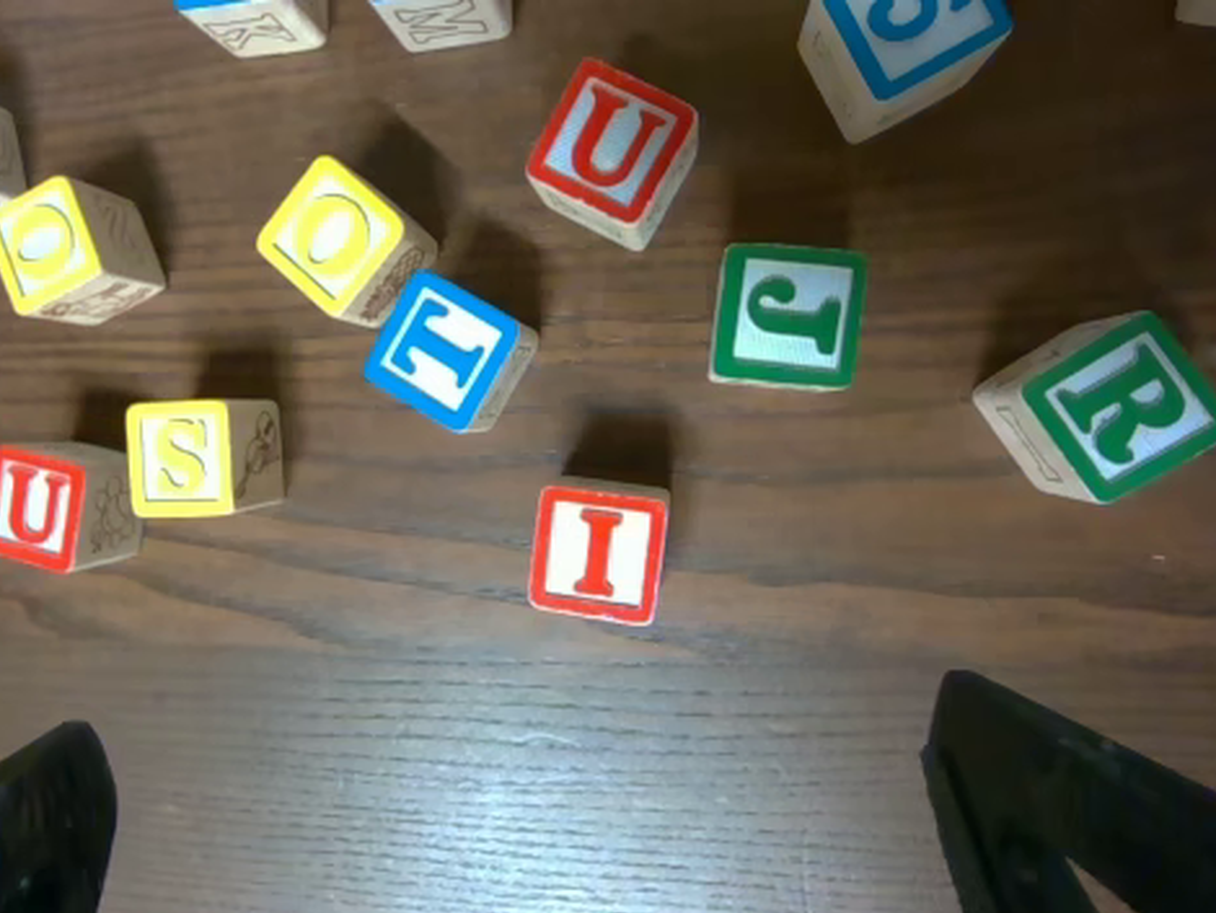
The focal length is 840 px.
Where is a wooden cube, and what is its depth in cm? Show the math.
Pixel: (71, 244)
Edge pixels: (6, 281), (144, 222)
Size in the image = sqrt((144 - 6)^2 + (281 - 222)^2) = 150 px
Real size: about 4.1 cm
Depth = focal length * real size / size in the image = 840 * 4.1 / 150 = 23.0 cm
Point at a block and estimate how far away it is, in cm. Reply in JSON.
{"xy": [1106, 412], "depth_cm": 17.1}
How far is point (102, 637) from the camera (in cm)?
26.2
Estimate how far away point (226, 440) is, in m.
0.215
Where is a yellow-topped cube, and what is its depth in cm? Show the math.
Pixel: (340, 241)
Edge pixels: (306, 293), (384, 199)
Size in the image = sqrt((384 - 306)^2 + (293 - 199)^2) = 122 px
Real size: about 3.0 cm
Depth = focal length * real size / size in the image = 840 * 3.0 / 122 = 20.7 cm
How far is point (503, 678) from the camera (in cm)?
23.4
